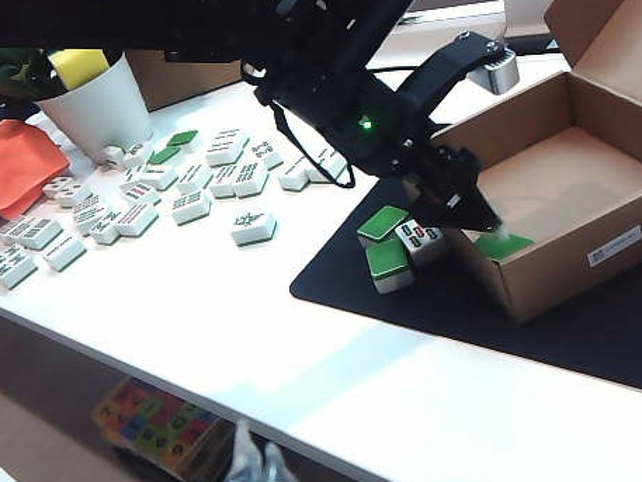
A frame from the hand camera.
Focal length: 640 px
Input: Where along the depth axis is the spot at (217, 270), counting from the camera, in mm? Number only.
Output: 683
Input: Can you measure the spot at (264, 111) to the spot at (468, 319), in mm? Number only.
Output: 575
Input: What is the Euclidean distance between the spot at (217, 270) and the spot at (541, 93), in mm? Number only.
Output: 373
